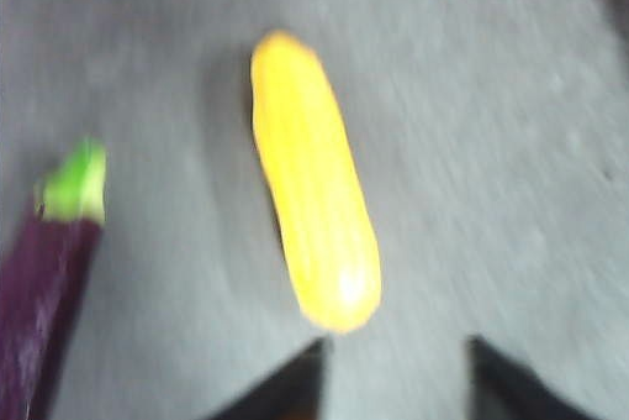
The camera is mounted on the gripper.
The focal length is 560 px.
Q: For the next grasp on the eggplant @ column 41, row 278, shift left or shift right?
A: Left.
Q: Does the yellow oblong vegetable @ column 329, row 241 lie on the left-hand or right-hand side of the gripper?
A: Left.
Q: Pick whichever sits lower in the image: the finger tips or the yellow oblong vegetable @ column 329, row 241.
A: The finger tips.
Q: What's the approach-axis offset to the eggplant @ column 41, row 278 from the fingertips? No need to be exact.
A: 10 centimeters.
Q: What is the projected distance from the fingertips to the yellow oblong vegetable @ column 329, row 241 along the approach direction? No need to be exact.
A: 13 centimeters.
